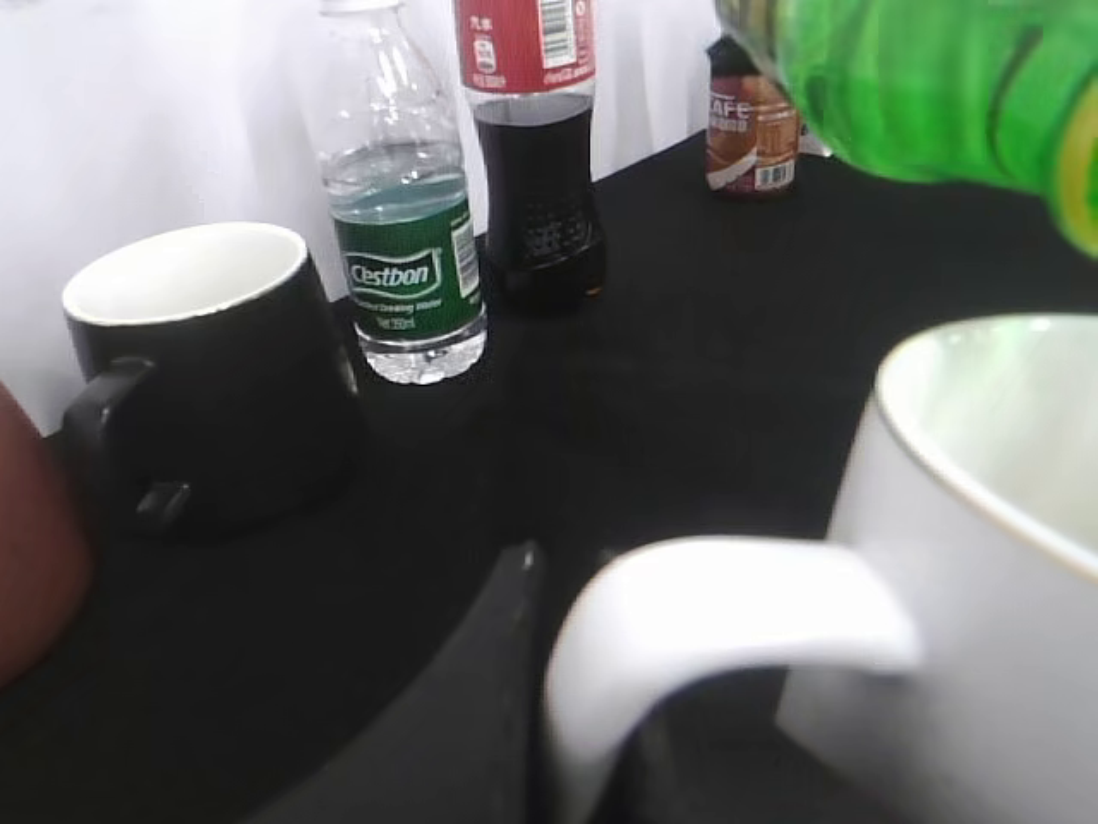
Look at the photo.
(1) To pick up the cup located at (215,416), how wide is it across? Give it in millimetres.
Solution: Around 86 millimeters.
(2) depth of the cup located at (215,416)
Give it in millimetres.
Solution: Around 261 millimeters.
